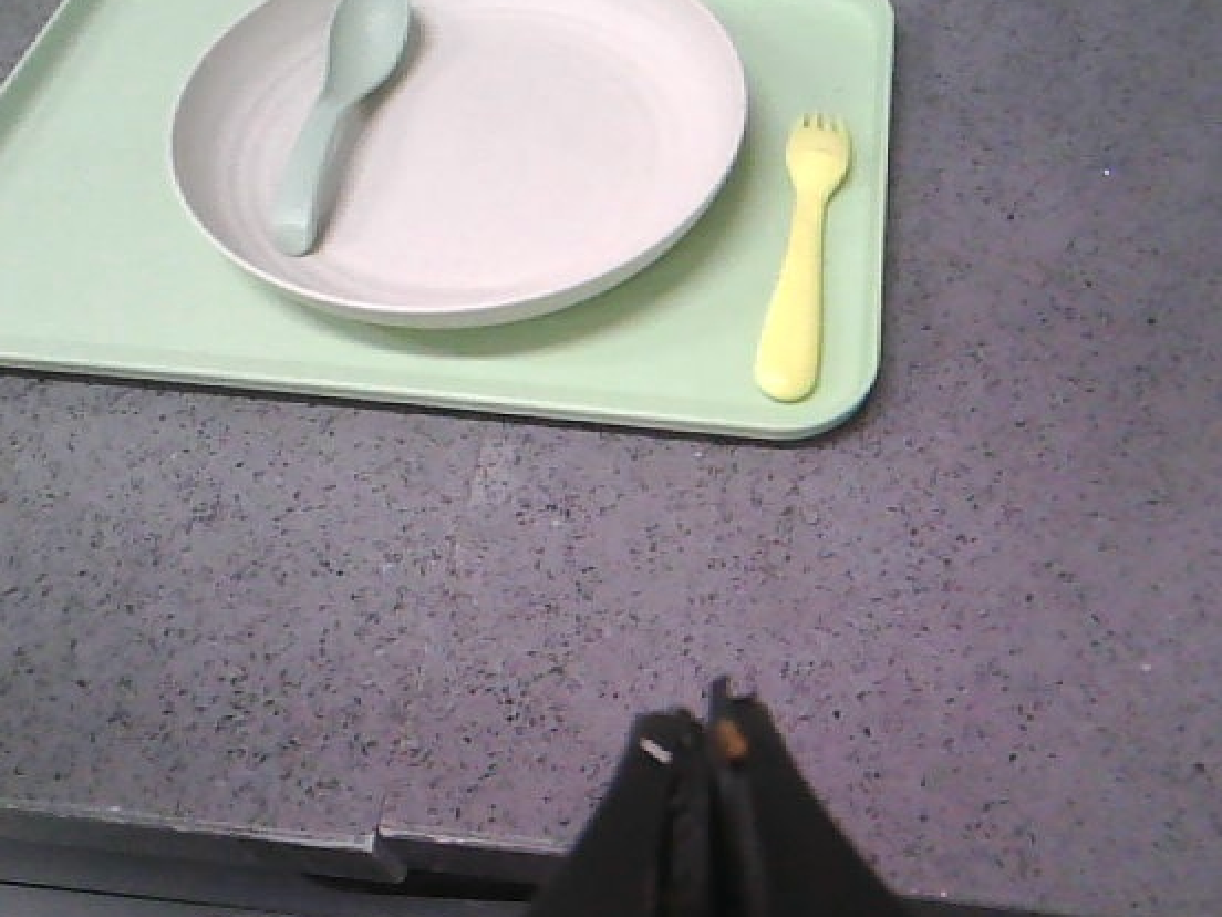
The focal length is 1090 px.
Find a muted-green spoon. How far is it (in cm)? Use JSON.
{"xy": [364, 45], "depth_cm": 48.1}
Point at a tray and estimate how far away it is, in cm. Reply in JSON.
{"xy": [102, 282], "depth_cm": 41.7}
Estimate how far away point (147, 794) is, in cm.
31.2
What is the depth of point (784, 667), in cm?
32.9
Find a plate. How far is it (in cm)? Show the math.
Position in the image: (554, 131)
Opposite edges: (171, 158), (733, 158)
Size in the image = 733 - 171 = 562 px
Physical size ≈ 21.3 cm
Distance from the camera = focal length · physical size / size in the image = 1090 · 21.3 / 562 = 41.3 cm
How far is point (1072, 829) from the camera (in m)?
0.302
